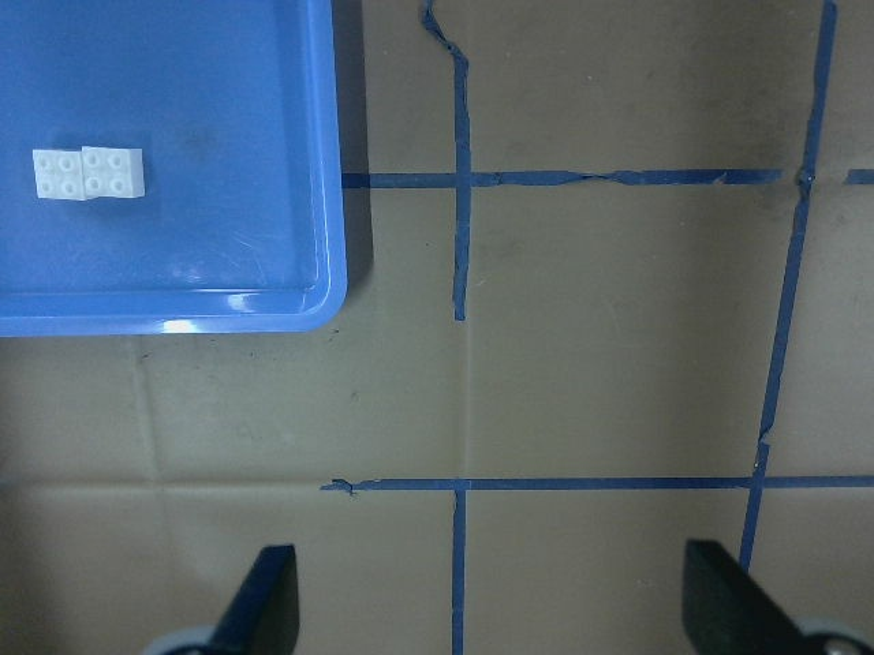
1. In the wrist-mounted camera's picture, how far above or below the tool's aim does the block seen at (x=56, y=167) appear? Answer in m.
0.140 m up.
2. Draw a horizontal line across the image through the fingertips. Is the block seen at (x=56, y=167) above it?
Yes.
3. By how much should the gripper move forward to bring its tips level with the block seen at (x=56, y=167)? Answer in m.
Approx. 0.272 m.
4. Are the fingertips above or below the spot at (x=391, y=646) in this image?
Above.
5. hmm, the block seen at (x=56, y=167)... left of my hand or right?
Left.
